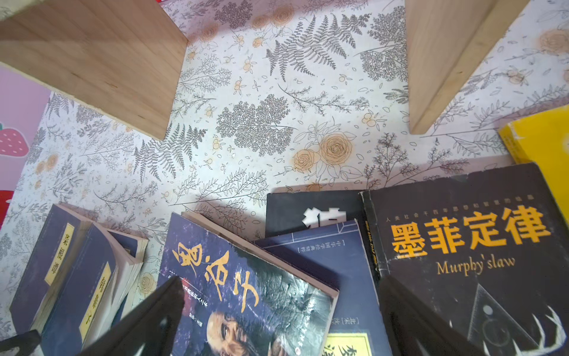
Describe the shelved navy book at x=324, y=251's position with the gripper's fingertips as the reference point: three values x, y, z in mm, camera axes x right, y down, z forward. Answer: 45, 23, 110
